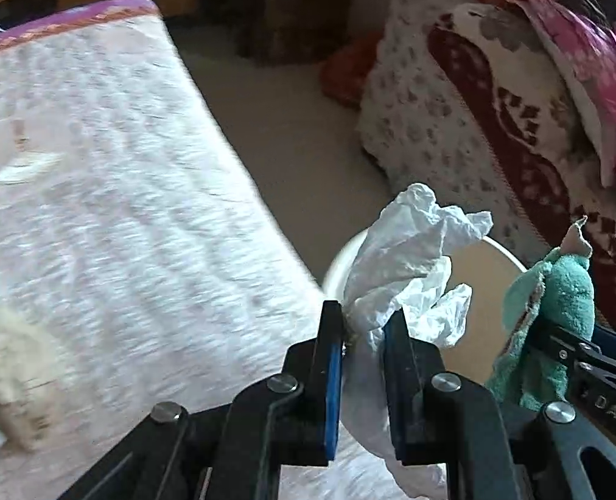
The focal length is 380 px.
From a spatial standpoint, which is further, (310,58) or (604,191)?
(310,58)

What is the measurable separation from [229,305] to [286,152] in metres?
0.82

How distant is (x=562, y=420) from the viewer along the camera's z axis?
5.8 cm

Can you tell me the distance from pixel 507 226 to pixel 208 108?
2.929 feet

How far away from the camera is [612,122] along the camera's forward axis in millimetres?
421

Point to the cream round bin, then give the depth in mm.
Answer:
(486, 285), 423 mm

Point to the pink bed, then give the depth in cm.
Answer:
[101, 176], 26.1 cm

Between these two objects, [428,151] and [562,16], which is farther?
[428,151]

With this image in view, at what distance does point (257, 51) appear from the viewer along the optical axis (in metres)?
1.21

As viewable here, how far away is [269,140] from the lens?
3.311 feet

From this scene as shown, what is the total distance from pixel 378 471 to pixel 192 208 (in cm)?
20.8

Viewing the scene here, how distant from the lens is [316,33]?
4.019 feet

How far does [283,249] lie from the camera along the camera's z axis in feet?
0.83

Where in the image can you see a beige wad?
(16, 382)

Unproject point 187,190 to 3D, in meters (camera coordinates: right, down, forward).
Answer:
(-0.091, -0.043, 0.268)

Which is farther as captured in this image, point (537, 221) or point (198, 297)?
point (537, 221)

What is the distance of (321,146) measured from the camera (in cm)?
102.6

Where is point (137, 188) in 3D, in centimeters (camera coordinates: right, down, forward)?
(-13.1, -4.4, 26.1)

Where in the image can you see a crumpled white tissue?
(406, 260)

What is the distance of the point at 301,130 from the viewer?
1.06 metres

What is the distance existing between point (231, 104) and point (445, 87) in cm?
68.2
